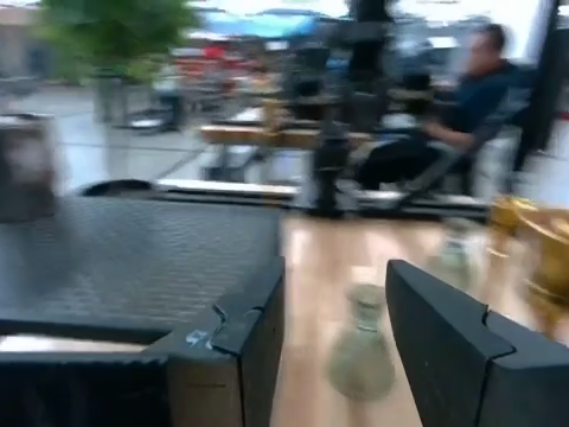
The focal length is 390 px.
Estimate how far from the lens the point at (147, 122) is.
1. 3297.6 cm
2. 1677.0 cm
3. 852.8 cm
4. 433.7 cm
4
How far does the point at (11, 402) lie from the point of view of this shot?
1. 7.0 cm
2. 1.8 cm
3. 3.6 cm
3
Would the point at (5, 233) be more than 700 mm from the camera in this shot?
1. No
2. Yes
1
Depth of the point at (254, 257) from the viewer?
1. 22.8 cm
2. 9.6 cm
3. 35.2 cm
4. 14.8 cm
3
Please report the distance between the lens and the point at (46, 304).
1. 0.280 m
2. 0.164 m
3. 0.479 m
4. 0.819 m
1
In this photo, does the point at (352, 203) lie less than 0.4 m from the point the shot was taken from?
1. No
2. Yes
1
